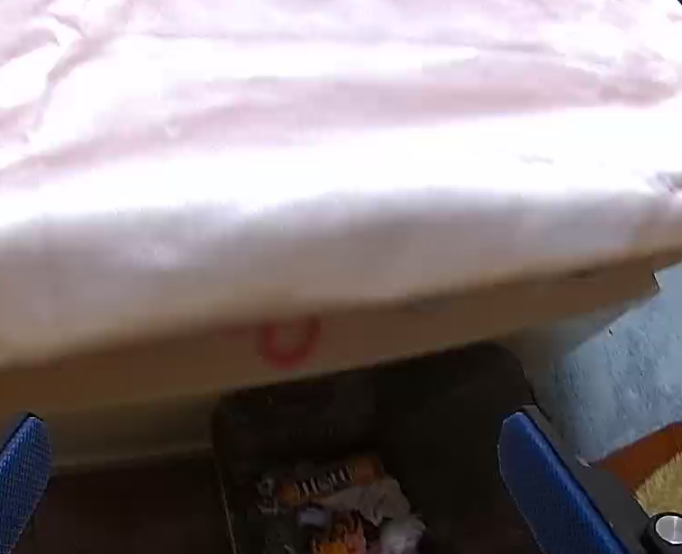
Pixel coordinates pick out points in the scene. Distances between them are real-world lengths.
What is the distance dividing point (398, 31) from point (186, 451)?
390 mm

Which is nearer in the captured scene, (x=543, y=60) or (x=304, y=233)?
(x=304, y=233)

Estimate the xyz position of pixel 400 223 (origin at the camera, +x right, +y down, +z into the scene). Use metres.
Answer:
(0.019, -0.017, 0.174)

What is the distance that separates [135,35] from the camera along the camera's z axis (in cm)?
18.8

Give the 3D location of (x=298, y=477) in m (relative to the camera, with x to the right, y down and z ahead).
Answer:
(-0.035, 0.182, 0.480)

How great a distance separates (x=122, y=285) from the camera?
14.9 cm

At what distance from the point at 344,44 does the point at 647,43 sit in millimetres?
192

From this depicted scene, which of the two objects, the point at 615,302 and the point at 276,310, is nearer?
the point at 276,310

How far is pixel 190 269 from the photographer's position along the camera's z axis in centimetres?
15.4

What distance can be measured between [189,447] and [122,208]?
1.127 feet

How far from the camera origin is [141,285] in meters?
0.151

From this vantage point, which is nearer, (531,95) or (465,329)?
(531,95)

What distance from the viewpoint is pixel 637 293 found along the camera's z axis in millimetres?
384

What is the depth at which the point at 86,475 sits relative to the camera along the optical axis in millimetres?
458

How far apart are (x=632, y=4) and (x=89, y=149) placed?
32.9cm

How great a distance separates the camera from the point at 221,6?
8.07 inches

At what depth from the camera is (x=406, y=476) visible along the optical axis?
0.479 m

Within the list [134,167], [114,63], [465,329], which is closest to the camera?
[134,167]

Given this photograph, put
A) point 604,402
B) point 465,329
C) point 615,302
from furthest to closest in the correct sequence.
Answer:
point 604,402, point 615,302, point 465,329

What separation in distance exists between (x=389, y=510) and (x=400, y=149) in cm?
39.2

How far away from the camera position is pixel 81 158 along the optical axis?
15.5 centimetres

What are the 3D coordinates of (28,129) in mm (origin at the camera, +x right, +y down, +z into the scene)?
(-102, -49, 157)

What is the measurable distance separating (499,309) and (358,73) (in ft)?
0.667
